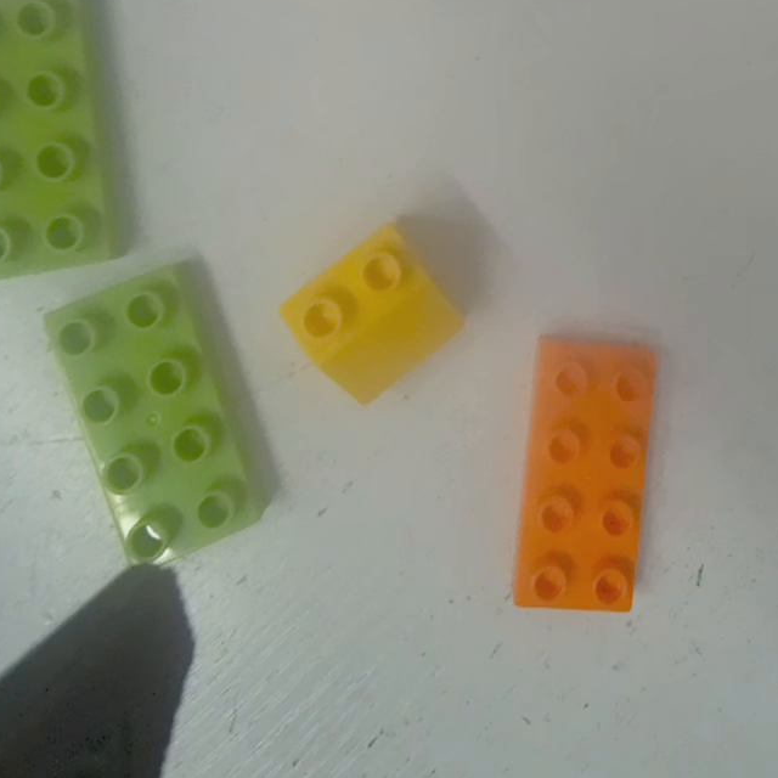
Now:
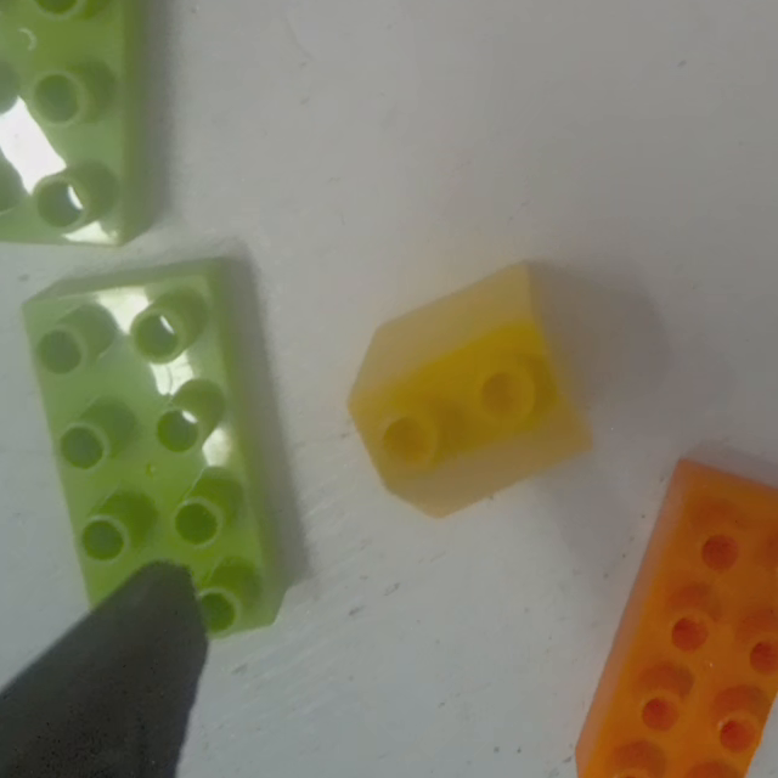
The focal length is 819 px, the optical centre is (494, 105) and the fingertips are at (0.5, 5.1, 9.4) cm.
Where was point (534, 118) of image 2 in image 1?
[382, 116]
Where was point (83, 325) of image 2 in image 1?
[90, 316]
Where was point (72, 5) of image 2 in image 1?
[55, 99]
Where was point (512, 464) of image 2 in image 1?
[403, 344]
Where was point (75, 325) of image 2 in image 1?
[84, 317]
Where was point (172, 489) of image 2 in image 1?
[169, 427]
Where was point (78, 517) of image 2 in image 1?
[102, 460]
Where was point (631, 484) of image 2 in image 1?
[509, 364]
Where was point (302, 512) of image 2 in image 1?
[268, 439]
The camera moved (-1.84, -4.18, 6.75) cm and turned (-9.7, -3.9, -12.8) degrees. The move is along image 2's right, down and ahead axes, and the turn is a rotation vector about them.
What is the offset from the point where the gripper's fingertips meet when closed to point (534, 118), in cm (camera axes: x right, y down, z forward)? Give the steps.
In image 1: (382, 116)
Lens distortion: small
Corrected for the turn = (382, 116) rotated by (9.7, 3.9, 12.8) degrees = (453, -41)
Shift in y = -41 - 118 = -159 px
Pixels from centre = -41 - 105 = -146 px
Depth = (focal length * move down - pixels from centre * move ahead) / shift = (819 * (-4.18) - (-146) * 6.75) / (-159) = (-3423.42 - (-985.5)) / (-159) = -2437.92 / (-159) = 15.3 cm
Right of the camera = (x - centre x) * depth / focal length = (534 - 494) * 15.3 / 819 = 0.7 cm
Down from the camera = (y - centre y) * depth / focal length = (118 - 105) * 15.3 / 819 = 0.2 cm
Offset = (right, down, depth) - fingertips = (0.7, 0.2, 15.3) - (0.5, 5.1, 9.4) = (0.2, -4.9, 5.9) cm
Between the fingers? no
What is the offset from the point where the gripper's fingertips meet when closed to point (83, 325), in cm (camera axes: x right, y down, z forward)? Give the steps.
In image 1: (90, 316)
Lens distortion: small
Corrected for the turn = (90, 316) rotated by (9.7, 3.9, 12.8) degrees = (144, 87)
Shift in y = 87 - 325 = -238 px
Pixels from centre = 87 - 105 = -18 px
Depth = (focal length * move down - pixels from centre * move ahead) / shift = (819 * (-4.18) - (-18) * 6.75) / (-238) = (-3423.42 - (-121.5)) / (-238) = -3301.92 / (-238) = 13.9 cm
Right of the camera ≈ -7.0 cm
Down from the camera ≈ 3.5 cm
Offset = (right, down, depth) - fingertips = (-7.0, 3.5, 13.9) - (0.5, 5.1, 9.4) = (-7.5, -1.6, 4.5) cm
Between the fingers? no
